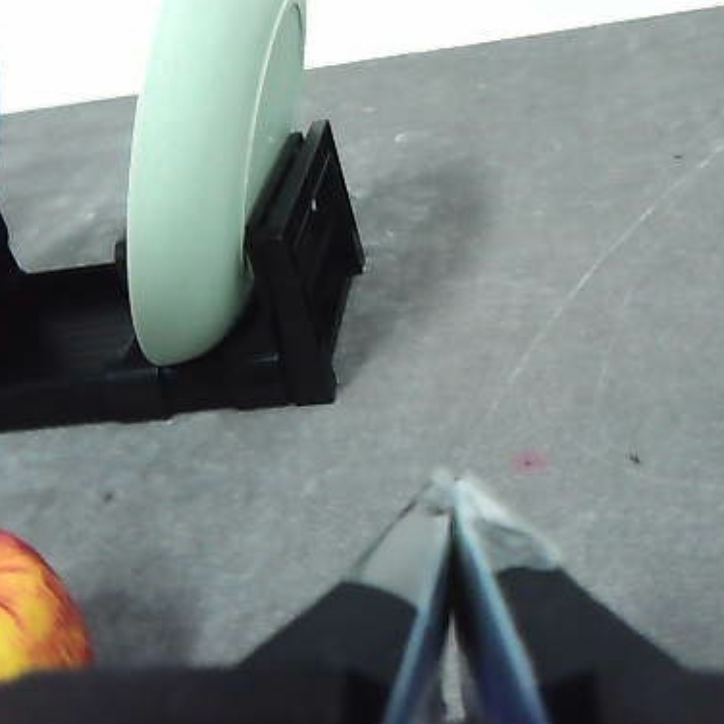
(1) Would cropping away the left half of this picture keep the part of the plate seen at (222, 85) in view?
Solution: no
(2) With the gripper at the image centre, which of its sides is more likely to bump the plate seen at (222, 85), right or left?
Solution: left
